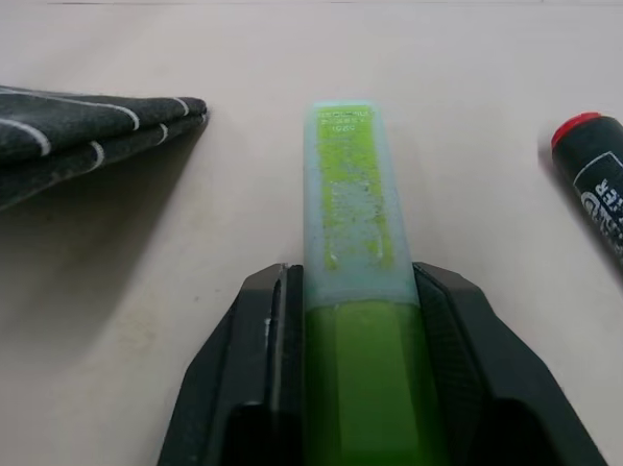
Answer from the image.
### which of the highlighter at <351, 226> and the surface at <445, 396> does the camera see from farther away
The highlighter at <351, 226>

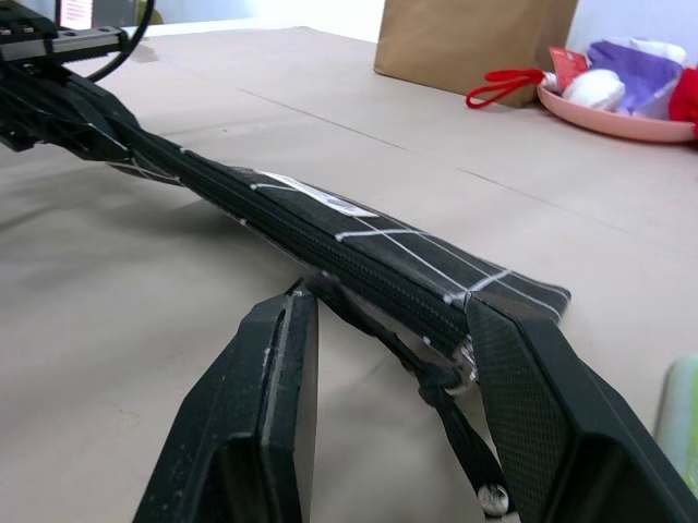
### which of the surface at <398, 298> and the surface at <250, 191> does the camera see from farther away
The surface at <250, 191>

